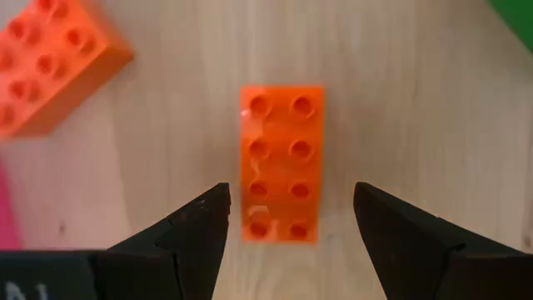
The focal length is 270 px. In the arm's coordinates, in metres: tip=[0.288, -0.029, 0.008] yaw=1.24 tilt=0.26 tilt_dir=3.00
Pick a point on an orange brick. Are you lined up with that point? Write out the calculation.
Orange brick: at (281, 162)
Where the gripper would land: (293, 200)
Error right in the picture ≈ -0.005 m
Error up in the picture ≈ 0.016 m
Picture right, in the arm's axes = (cos(yaw), sin(yaw)) = (cos(1.24), sin(1.24)) = (0.325, 0.946)
Picture up, in the arm's axes = (-sin(yaw), cos(yaw)) = (-0.946, 0.325)
Move = error right × picture right + error up × picture up = -0.005 × (0.325, 0.946) + 0.016 × (-0.946, 0.325) = (-0.017, 0.000) m
Target = tip + move = (0.288, -0.029) + (-0.017, 0.000) = (0.271, -0.029) m
Distance to move = √((-0.017)² + 0.000²) = 0.017 m
Lined up (within 0.02 m)? 0.017 < 0.02, so yes
